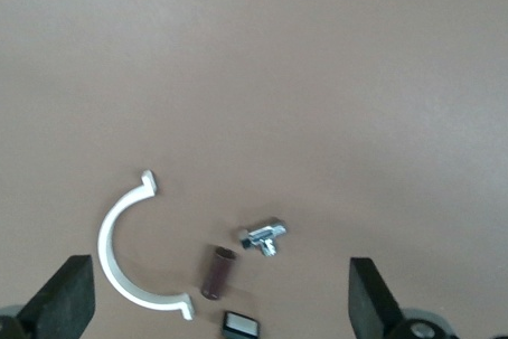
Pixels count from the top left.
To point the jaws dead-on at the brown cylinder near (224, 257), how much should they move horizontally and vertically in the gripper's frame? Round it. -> 2 centimeters to the left; 15 centimeters down.
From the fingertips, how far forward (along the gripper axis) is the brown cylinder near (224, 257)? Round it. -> Roughly 38 centimeters.
